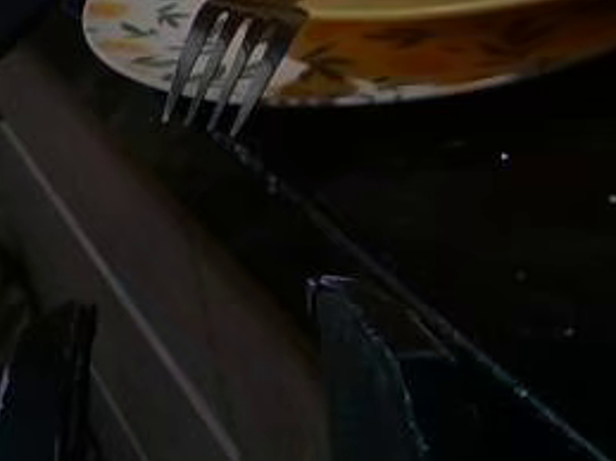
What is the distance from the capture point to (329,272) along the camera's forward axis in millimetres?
211

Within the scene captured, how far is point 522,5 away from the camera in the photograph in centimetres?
22.2

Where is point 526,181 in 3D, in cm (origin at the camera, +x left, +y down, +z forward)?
(-4.4, -1.1, 20.8)

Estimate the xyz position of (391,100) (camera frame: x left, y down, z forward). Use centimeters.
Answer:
(-1.9, -3.1, 23.1)

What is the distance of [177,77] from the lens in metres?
0.232

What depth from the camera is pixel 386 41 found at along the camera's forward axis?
0.258 m

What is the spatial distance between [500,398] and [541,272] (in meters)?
0.031

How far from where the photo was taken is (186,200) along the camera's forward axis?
0.866ft

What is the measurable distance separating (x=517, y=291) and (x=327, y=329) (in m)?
0.088

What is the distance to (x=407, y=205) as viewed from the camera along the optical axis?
21.0 centimetres

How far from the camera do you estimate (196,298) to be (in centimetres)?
41.8

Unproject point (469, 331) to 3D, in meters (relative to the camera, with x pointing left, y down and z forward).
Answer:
(-0.028, 0.018, 0.179)

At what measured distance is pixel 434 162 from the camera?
8.60 inches

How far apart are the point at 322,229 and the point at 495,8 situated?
0.065 metres

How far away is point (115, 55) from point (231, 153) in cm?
5.5

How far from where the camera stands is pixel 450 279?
19.1cm
